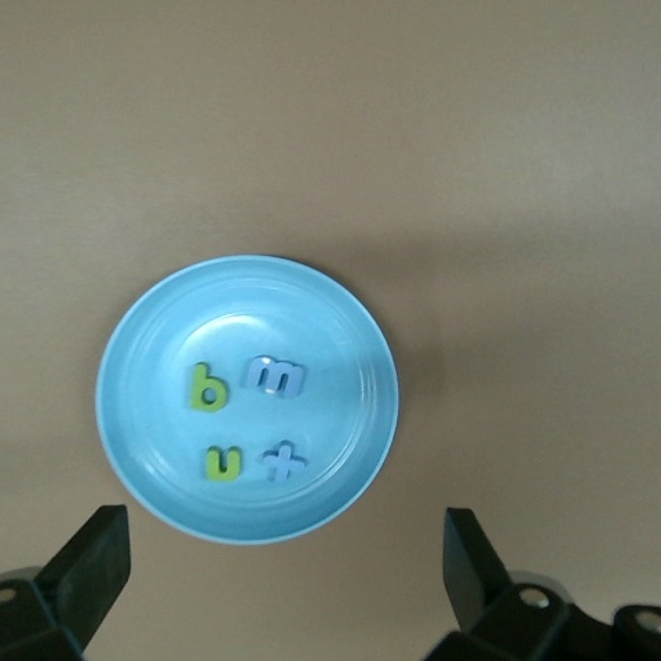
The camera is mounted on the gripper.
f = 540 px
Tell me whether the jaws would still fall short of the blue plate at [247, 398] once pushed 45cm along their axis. No
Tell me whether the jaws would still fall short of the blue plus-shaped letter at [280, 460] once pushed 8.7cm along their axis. Yes
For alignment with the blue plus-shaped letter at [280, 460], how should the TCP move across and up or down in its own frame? Go 1.8cm to the left and 4.5cm down.
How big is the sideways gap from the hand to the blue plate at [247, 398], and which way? It comes to 4.1cm to the left.
